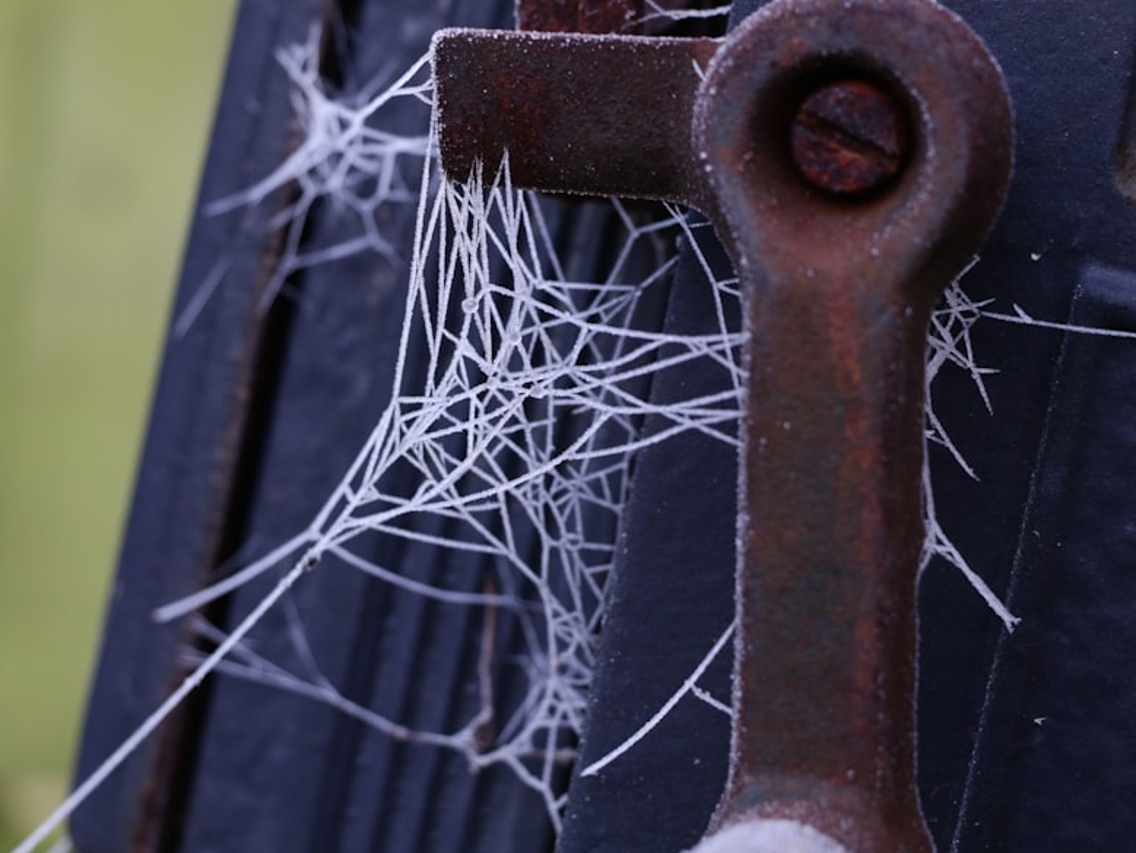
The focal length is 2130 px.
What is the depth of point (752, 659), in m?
0.18
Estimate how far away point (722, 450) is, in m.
0.22
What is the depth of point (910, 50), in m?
0.18
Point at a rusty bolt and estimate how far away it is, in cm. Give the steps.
Location: (850, 138)
Edge pixels: (792, 146), (907, 130)
Span in the image = √((907 − 792)² + (146 − 130)²) = 116 px
Actual span ≈ 1.0 cm
Depth = focal length × actual span ÷ span in the image = 2130 × 1.0 ÷ 116 = 18.4 cm
